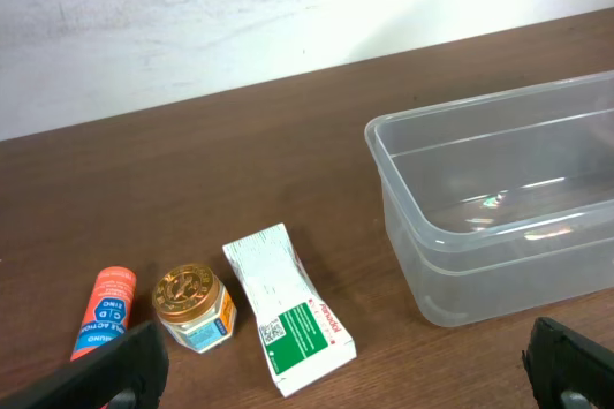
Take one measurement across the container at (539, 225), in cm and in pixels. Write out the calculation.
Physical size ≈ 15.6 cm
Opposite edges: (539, 85), (582, 294)
Size in the image = √((582 - 539)² + (294 - 85)²) = 213 px
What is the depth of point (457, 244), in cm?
18.5
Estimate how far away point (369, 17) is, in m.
0.580
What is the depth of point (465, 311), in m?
0.239
